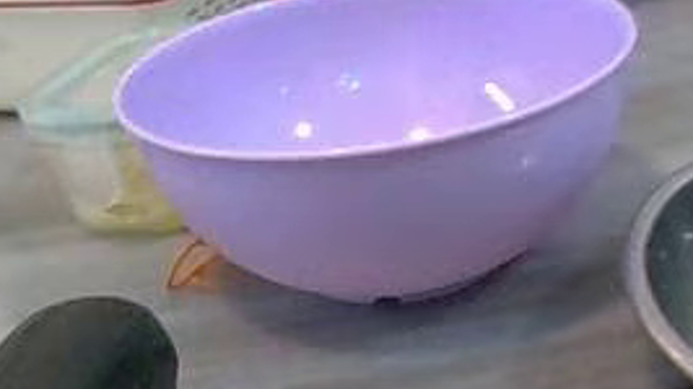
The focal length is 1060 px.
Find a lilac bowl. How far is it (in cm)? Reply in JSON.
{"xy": [434, 169], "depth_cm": 23.6}
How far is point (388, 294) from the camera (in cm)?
27.6
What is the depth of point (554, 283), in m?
0.292
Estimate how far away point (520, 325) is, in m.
0.278
